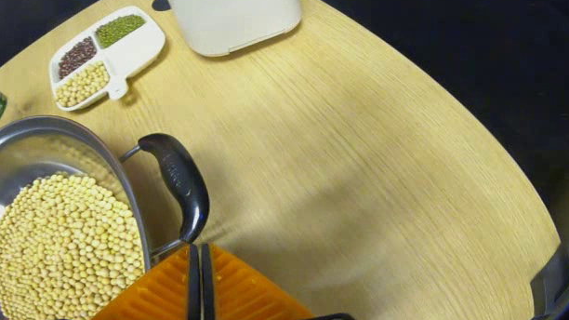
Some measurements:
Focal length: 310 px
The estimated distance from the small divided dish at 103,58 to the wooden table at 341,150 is 27 centimetres.
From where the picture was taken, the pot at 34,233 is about 18 centimetres away.
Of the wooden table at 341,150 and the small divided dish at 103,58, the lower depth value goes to the wooden table.
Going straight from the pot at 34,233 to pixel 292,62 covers 29 centimetres.
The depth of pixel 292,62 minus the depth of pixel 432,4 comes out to -25 centimetres.
